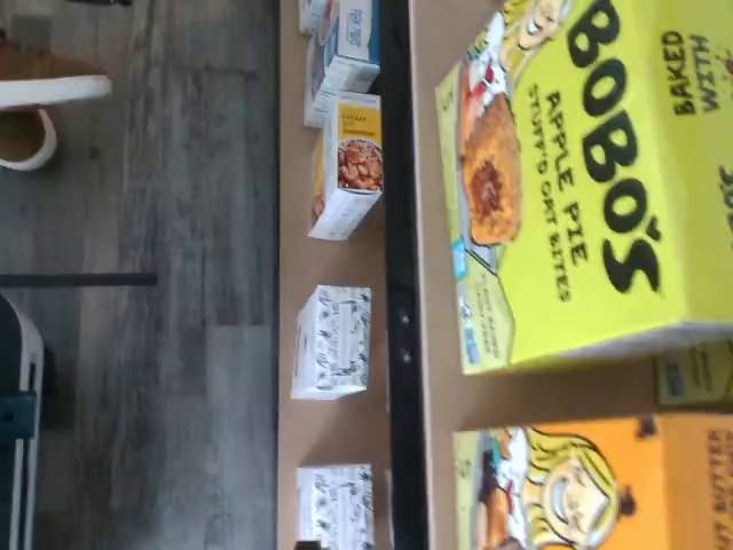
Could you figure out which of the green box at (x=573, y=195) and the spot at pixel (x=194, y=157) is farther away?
the spot at pixel (x=194, y=157)

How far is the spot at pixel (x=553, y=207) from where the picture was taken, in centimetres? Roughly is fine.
26 centimetres

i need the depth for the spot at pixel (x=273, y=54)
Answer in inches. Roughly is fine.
46 inches

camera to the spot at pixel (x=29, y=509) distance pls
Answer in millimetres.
681 millimetres

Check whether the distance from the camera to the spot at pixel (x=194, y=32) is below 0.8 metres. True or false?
false

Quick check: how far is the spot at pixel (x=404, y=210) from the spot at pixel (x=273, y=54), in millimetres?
869 millimetres

